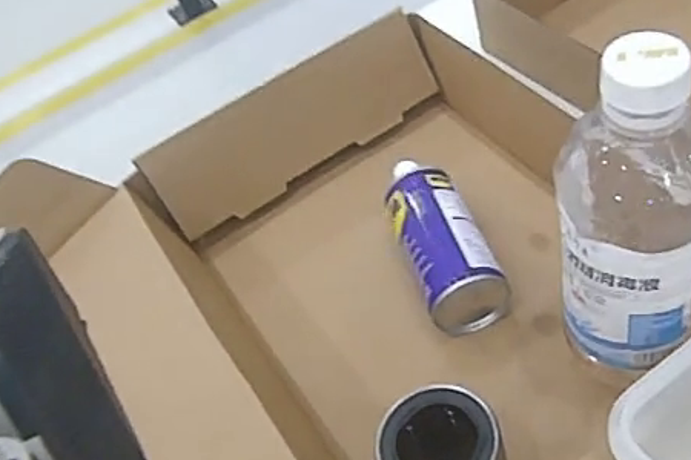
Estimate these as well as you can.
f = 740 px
Operator: Depth reading at the bottle at pixel (641, 212)?
Robot: 10.6 inches
Operator: Find the spray can. Give the pixel, then the depth in inches.
Robot: (447, 249), 14.9 inches
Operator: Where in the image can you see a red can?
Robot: no red can in this image
